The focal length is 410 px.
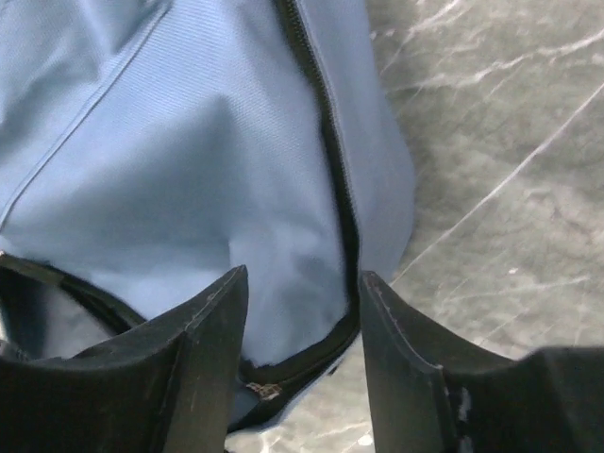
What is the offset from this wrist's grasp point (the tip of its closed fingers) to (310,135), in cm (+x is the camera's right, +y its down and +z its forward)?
(0.4, -5.5, 1.8)

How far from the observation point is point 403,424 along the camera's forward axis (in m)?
0.071

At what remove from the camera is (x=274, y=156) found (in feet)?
0.557

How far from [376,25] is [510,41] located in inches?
3.18

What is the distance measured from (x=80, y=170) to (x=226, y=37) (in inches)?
4.47

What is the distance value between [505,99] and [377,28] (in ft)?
0.296

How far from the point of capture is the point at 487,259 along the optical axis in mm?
272

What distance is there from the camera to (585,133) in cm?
23.8

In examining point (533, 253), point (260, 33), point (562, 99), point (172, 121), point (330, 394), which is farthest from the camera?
point (330, 394)

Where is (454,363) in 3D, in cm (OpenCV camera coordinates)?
(2.4, 2.2, 6.4)

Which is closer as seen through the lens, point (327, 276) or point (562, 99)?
point (327, 276)

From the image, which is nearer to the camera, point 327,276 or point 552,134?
point 327,276

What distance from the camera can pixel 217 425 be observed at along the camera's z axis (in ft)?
0.350

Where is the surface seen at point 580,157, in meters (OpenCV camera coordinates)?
(0.171, -0.043, 0.242)

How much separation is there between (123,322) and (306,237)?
20.7 cm

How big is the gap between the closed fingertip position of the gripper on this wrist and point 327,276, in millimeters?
31

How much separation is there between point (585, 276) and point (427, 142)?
0.444 feet

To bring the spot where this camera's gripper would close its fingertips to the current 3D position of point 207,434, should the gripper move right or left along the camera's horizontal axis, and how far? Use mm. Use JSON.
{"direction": "left", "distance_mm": 22}

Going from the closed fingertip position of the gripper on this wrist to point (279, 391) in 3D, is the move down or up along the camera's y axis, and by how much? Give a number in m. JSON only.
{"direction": "down", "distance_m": 0.061}

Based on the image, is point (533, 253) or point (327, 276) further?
point (533, 253)

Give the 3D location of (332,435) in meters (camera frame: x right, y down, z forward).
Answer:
(0.026, 0.174, 0.339)

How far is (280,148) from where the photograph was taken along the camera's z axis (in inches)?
6.58

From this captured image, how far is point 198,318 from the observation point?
9.5 centimetres

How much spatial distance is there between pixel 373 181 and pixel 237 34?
0.084 m

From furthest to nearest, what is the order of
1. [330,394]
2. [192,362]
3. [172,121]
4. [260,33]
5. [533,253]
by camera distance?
1. [330,394]
2. [533,253]
3. [172,121]
4. [260,33]
5. [192,362]

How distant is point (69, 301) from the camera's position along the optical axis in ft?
1.024

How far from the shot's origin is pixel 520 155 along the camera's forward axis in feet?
0.822
